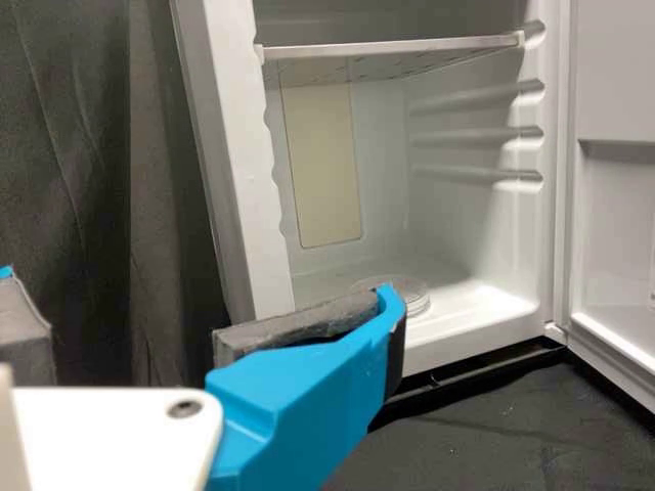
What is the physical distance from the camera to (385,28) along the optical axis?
56.4 cm

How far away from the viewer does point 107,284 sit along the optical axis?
2.611 ft
